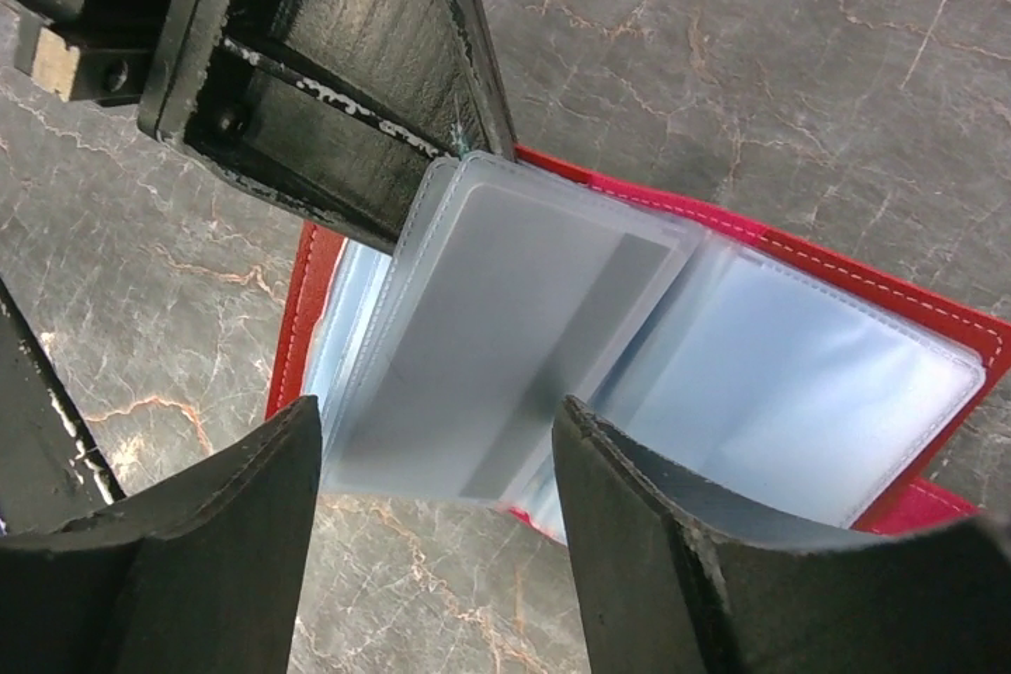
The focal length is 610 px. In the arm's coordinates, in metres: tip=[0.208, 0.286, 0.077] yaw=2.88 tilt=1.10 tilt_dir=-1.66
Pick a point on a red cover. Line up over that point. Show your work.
Red cover: at (912, 301)
Going straight down, the gripper lands at: (437, 407)
Gap right in the picture: about 0.103 m
Gap up in the picture: about 0.019 m
Picture right, in the arm's axes = (cos(yaw), sin(yaw)) = (cos(2.88), sin(2.88)) = (-0.966, 0.259)
Picture up, in the arm's axes = (-sin(yaw), cos(yaw)) = (-0.259, -0.966)
Move = gap right * picture right + gap up * picture up = 0.103 * (-0.966, 0.259) + 0.019 * (-0.259, -0.966) = (-0.104, 0.008) m
Goal = tip + move = (0.208, 0.286) + (-0.104, 0.008) = (0.104, 0.294) m
Distance to move = sqrt((-0.104)^2 + 0.008^2) = 0.104 m
Lined up before moving (within 0.02 m)? 0.104 >= 0.02, so no
